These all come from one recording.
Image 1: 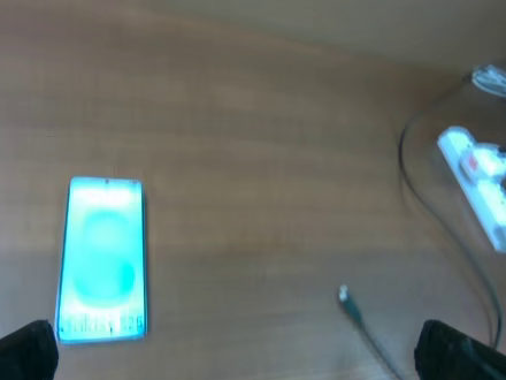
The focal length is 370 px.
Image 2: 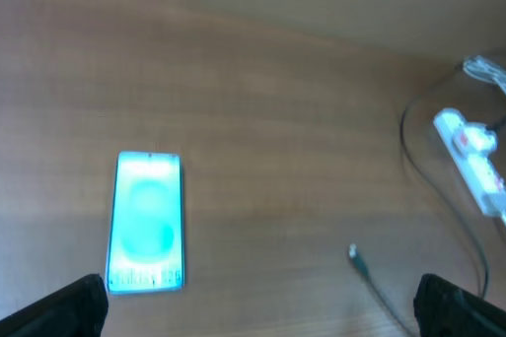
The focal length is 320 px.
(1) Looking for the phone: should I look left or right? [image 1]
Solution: left
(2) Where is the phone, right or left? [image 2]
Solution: left
